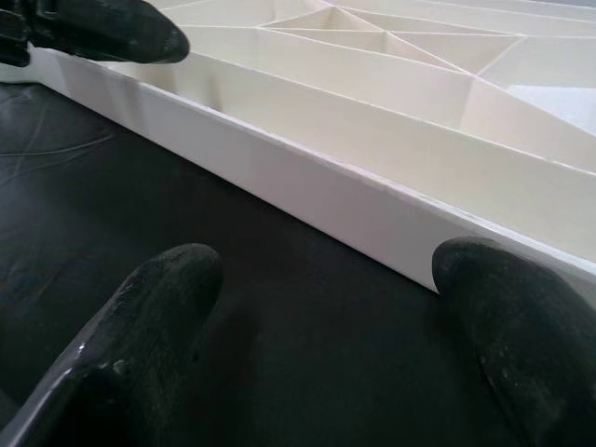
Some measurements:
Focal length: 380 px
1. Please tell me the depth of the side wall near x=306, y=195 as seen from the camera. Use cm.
I'd estimate 13.6 centimetres.
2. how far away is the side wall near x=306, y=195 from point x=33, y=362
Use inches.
Close to 4.3 inches.
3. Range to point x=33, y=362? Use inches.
It's roughly 4.9 inches from the lens.
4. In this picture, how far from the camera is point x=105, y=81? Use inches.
8.1 inches, roughly.
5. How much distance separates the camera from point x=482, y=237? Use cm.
Estimated at 9.4 centimetres.
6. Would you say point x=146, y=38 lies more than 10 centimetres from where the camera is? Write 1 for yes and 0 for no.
1
